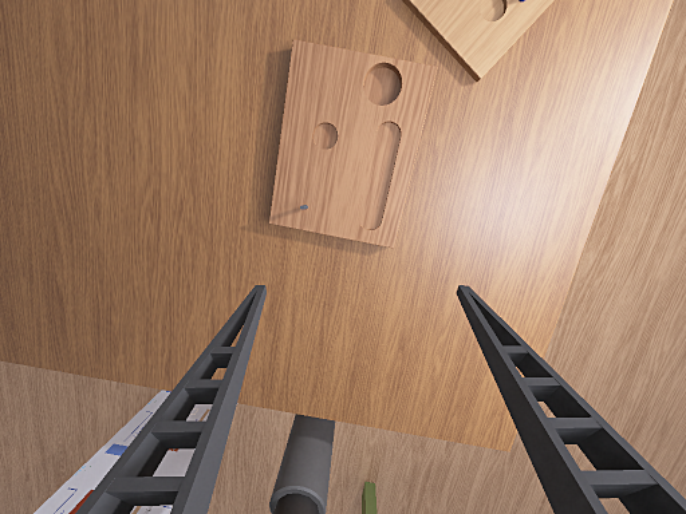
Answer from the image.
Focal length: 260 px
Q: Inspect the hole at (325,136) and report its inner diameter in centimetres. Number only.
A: 2.9
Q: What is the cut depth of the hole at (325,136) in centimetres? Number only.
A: 0.5
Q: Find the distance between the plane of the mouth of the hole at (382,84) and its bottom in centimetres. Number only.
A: 1.1
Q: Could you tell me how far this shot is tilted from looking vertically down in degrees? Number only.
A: 13
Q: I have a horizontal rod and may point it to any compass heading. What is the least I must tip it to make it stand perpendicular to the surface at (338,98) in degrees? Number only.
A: 90
